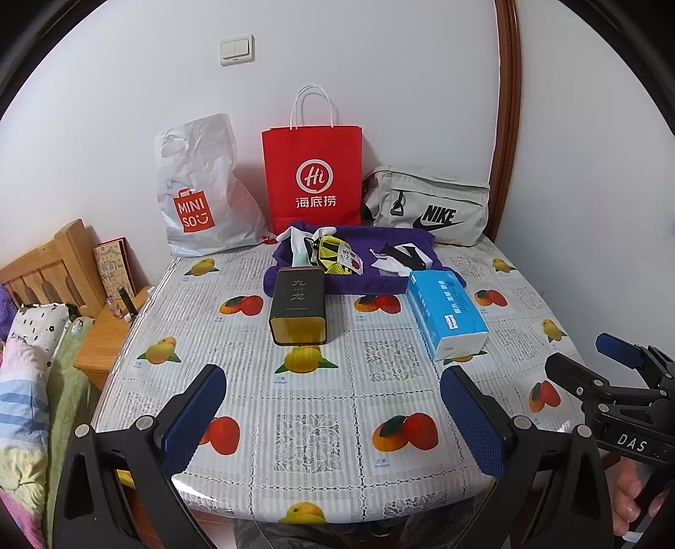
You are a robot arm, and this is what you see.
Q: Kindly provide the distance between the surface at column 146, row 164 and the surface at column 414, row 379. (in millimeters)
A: 857 mm
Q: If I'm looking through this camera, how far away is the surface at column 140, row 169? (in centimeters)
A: 54.9 cm
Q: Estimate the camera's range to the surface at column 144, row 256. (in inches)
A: 28.5 in
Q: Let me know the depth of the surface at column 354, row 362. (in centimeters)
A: 36.3 cm
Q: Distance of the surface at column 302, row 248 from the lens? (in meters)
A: 0.499 m
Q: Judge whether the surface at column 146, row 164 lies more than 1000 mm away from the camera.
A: no
